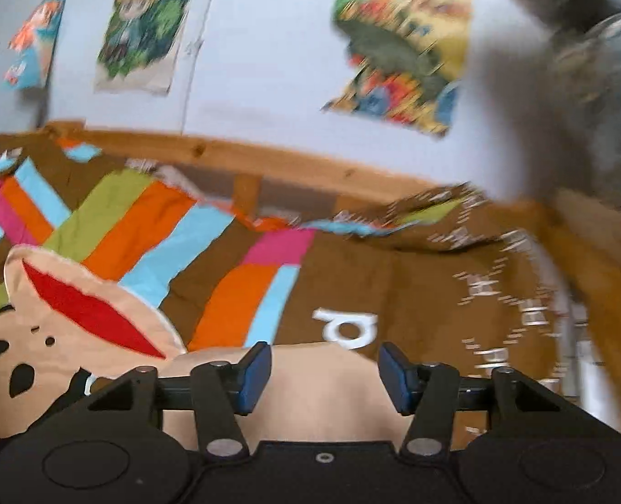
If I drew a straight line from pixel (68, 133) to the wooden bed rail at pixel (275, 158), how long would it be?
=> Best guess: 529 millimetres.
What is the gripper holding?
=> Nothing
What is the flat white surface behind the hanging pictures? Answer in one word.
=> Wall
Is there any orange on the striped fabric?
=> Yes, the striped fabric has orange sections.
